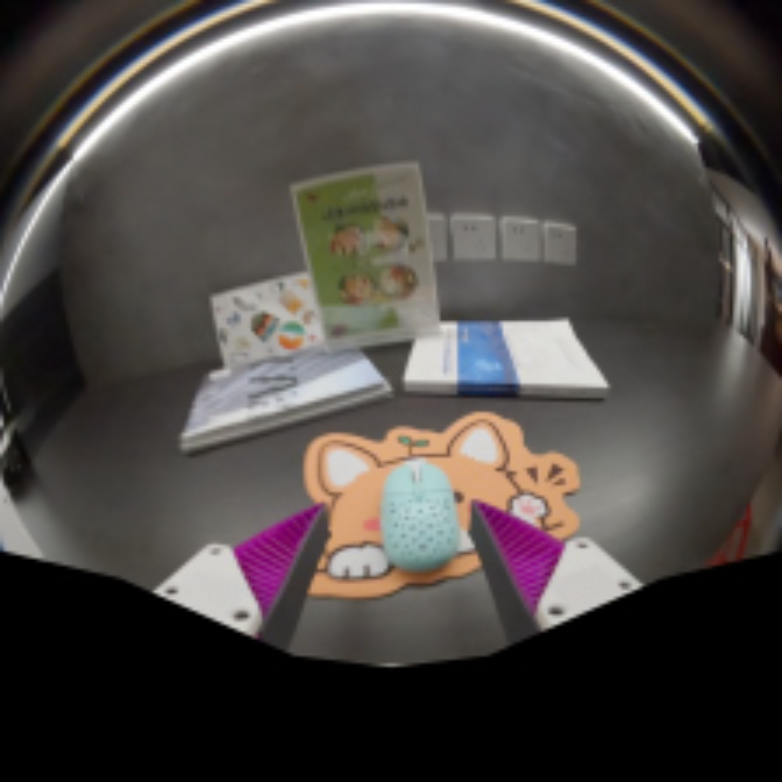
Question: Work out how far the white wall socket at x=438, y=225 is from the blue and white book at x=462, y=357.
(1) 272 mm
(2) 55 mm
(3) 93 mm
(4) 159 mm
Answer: (1)

